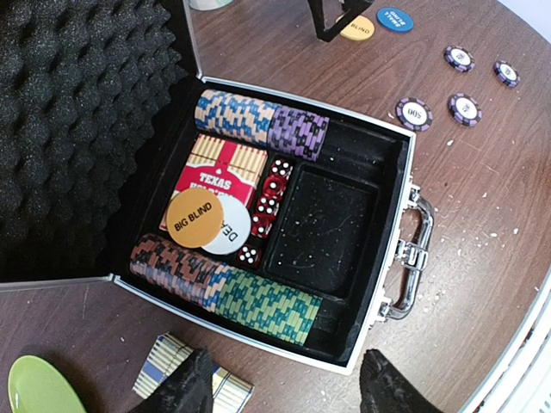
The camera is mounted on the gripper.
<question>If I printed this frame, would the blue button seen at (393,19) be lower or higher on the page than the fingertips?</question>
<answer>The blue button seen at (393,19) is higher in the frame.</answer>
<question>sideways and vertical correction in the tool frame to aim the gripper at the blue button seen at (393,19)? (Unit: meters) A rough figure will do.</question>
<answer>The gripper should go 0.14 m to the right and 0.19 m up.</answer>
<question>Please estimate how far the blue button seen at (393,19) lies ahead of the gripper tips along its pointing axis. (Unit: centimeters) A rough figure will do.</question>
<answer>31 cm ahead.</answer>
